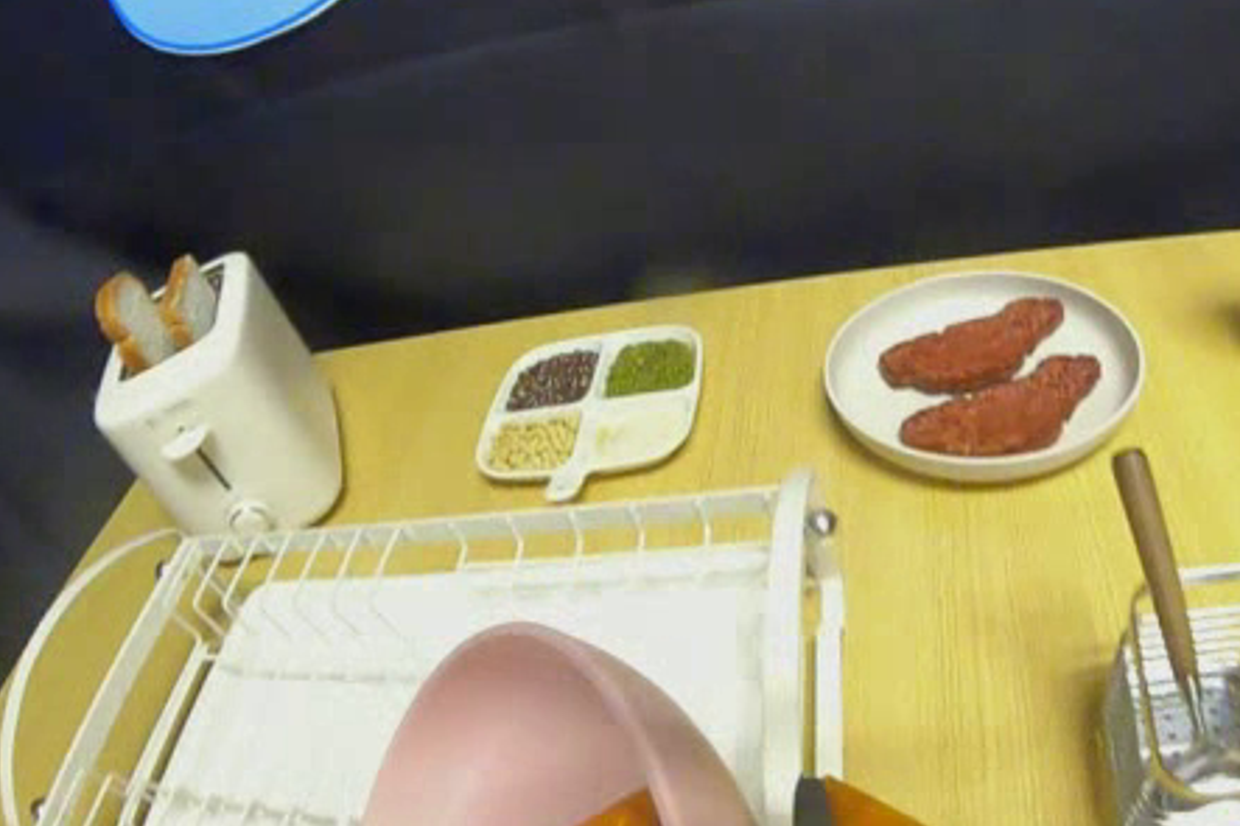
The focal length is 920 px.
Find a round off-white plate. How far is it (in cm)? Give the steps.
Position in the image: (967, 295)
Opposite edges: (824, 378), (1140, 378)
Span in the image = 1140 - 824 = 316 px
Real span ~ 20.1 cm
Distance = focal length * real span / span in the image = 920 * 20.1 / 316 = 58.5 cm
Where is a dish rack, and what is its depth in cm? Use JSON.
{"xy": [295, 631], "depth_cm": 50.4}
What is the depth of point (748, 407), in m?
0.60
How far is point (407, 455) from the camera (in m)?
0.64
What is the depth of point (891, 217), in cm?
73.6
